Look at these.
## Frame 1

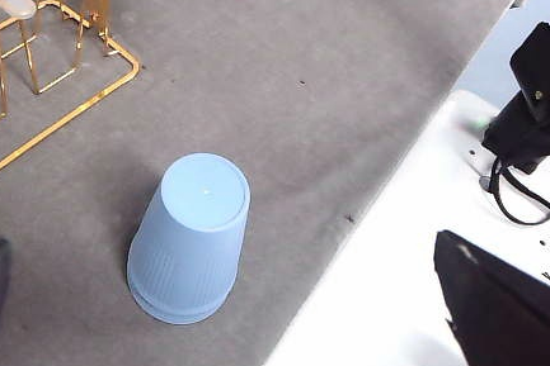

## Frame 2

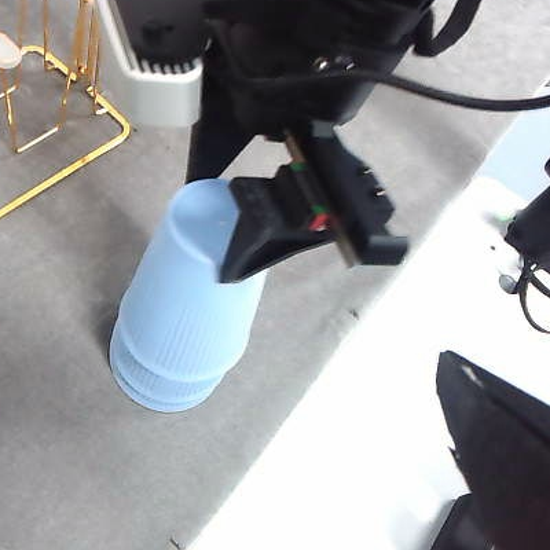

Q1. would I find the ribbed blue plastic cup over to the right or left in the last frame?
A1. Left

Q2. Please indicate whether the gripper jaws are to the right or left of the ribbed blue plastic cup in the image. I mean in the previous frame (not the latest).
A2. Right

